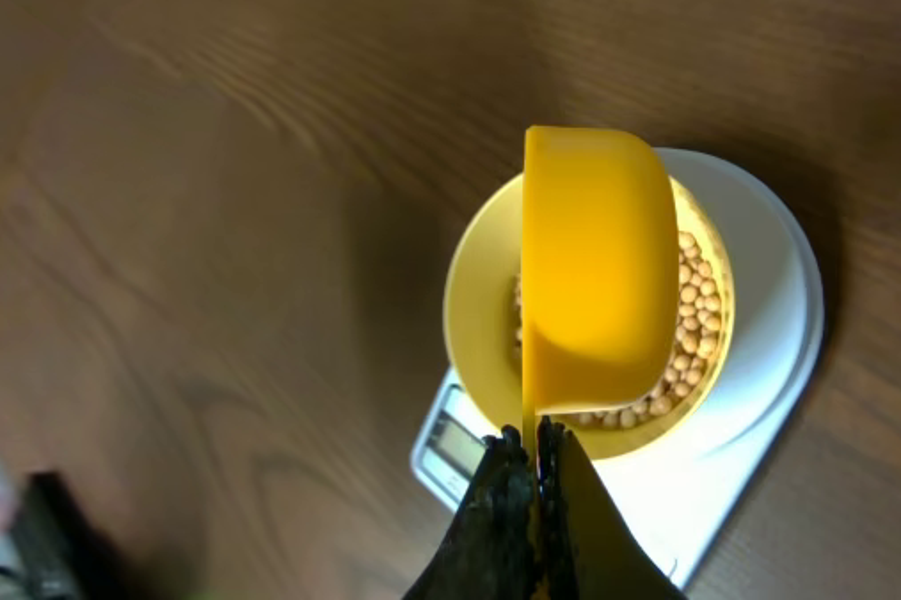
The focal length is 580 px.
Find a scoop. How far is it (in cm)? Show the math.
Pixel: (599, 212)
Edges: (599, 130), (599, 409)
Span in the image = 409 − 130 = 279 px
Physical span ≈ 5.5 cm
Depth = focal length × physical span / span in the image = 580 × 5.5 / 279 = 11.4 cm
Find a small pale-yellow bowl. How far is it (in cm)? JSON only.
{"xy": [480, 322], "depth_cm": 25.1}
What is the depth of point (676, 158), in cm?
26.1
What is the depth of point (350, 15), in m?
0.441
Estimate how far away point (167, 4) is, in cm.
57.9
